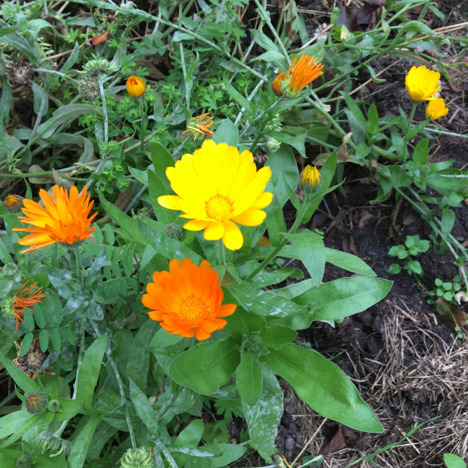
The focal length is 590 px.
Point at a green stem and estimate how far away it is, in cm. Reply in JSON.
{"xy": [283, 241], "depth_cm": 37.5}
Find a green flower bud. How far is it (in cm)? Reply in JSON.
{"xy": [53, 444], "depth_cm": 37.0}
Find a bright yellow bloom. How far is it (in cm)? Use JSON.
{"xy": [218, 192], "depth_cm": 36.4}
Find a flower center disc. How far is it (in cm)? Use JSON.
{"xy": [191, 309], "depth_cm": 38.4}
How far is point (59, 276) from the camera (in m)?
0.399
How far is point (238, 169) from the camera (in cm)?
34.8
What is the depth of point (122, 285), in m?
0.443
